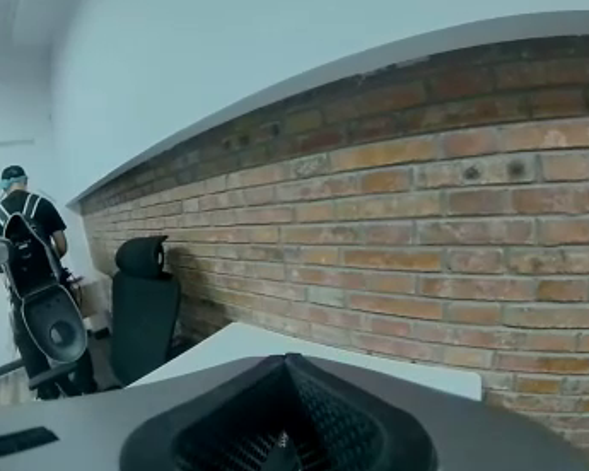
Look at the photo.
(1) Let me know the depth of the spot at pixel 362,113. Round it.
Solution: 0.53m.
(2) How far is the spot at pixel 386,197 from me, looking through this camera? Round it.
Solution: 0.55m.
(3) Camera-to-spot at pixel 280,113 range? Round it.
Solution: Approximately 0.64m.
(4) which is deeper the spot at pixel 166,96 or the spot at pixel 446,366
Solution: The spot at pixel 166,96 is more distant.
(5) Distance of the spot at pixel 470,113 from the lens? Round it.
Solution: I'd say 0.41m.
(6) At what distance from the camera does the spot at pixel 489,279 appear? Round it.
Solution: Depth: 0.46m.
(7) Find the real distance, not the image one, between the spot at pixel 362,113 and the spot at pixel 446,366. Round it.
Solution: Roughly 0.63m in a straight line.
